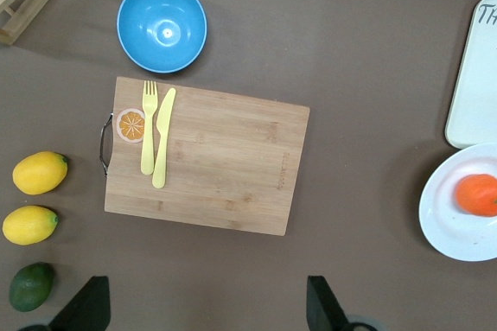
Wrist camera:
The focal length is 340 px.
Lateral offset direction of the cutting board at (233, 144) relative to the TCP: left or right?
My answer: right.
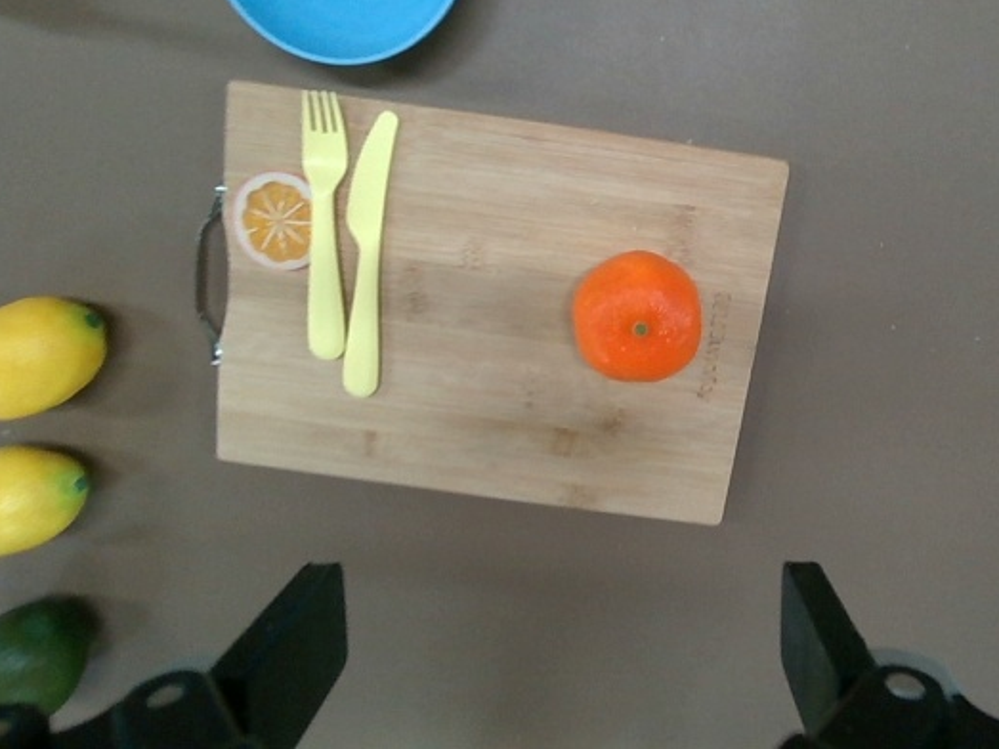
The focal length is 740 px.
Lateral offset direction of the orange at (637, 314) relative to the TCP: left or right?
My answer: right.
